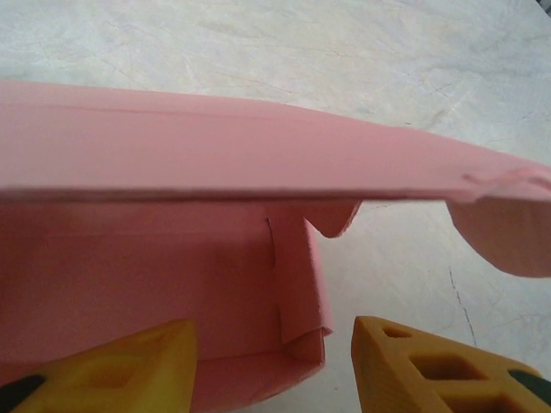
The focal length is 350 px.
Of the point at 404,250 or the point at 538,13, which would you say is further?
the point at 538,13

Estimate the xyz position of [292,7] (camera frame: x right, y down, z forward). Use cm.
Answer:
(1.4, -16.7, 29.1)

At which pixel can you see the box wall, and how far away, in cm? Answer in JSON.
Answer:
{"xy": [295, 284], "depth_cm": 14.0}

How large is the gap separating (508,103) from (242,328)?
30.4 centimetres

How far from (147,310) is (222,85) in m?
0.145

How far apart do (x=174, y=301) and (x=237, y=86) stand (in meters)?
0.142

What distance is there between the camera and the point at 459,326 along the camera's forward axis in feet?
0.591

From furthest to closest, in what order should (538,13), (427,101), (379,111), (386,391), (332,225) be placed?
(538,13)
(427,101)
(379,111)
(332,225)
(386,391)

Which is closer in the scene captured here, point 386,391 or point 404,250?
point 386,391

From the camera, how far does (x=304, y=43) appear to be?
0.270m

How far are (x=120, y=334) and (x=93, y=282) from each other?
25mm

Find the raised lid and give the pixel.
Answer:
(254, 155)

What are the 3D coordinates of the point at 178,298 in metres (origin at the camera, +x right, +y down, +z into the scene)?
(-0.041, 0.039, 0.148)

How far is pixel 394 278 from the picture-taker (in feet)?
0.604

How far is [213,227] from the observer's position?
170 millimetres

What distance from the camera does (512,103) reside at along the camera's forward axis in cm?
30.8

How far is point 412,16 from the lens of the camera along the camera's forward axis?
1.116ft

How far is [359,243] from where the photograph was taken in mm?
189

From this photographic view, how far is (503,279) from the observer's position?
8.02 inches
